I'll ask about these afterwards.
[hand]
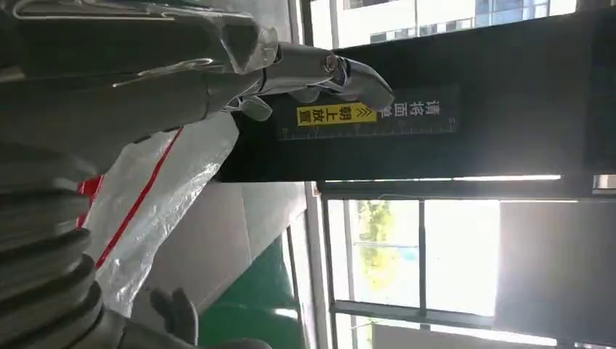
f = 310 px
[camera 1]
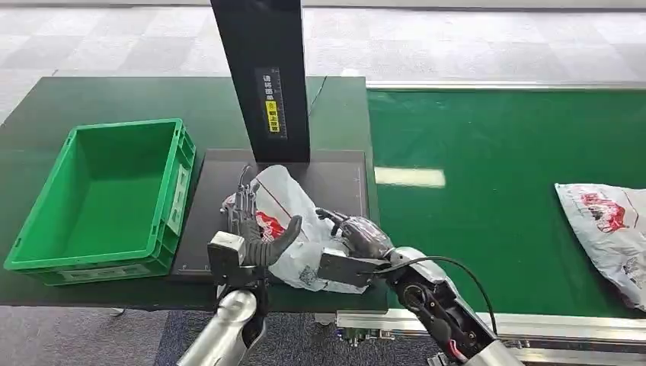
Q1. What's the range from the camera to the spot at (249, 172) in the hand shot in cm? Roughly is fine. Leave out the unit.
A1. 37

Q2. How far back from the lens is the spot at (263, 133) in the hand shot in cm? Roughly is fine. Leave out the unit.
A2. 36

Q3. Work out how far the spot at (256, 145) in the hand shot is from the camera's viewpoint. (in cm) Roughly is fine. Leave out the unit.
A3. 36

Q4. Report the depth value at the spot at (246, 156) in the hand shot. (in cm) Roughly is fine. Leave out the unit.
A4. 37

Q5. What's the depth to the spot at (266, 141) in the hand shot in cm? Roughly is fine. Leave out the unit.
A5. 36

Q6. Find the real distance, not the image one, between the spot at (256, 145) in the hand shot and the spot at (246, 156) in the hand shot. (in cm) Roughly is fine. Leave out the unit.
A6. 2

